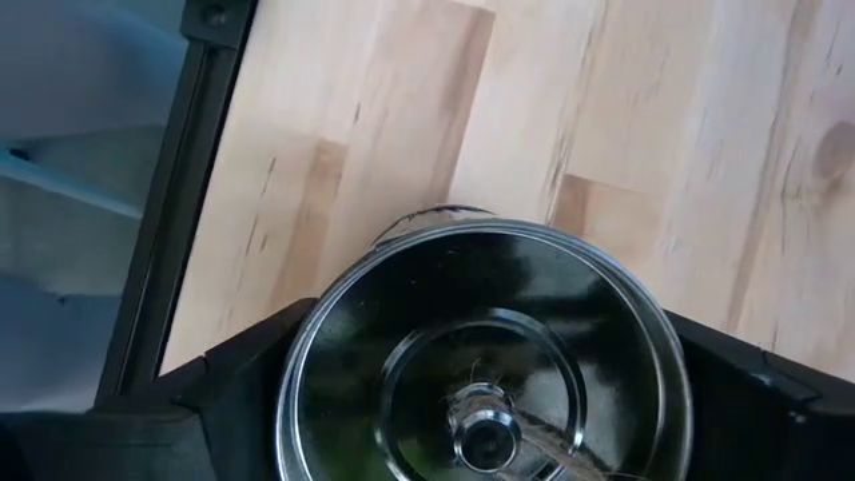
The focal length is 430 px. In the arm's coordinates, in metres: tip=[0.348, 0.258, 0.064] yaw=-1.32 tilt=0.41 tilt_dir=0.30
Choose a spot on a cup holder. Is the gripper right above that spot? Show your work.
Cup holder: at (484, 354)
Spot straight below the gripper: (477, 313)
Offset right in the image ≈ -0.001 m
Offset up in the image ≈ -0.003 m
Image right, in the arm's axes = (cos(yaw), sin(yaw)) = (cos(-1.32), sin(-1.32)) = (0.248, -0.969)
Image up, in the arm's axes = (-sin(yaw), cos(yaw)) = (0.969, 0.248)
Move = offset right × image right + offset up × image up = -0.001 × (0.248, -0.969) + (-0.003) × (0.969, 0.248) = (-0.003, 0.000) m
New position = tip + move = (0.348, 0.258) + (-0.003, 0.000) = (0.345, 0.258) m
Distance to move = √((-0.003)² + 0.000²) = 0.003 m
Lined up (within 0.02 m)? 0.003 < 0.02, so yes
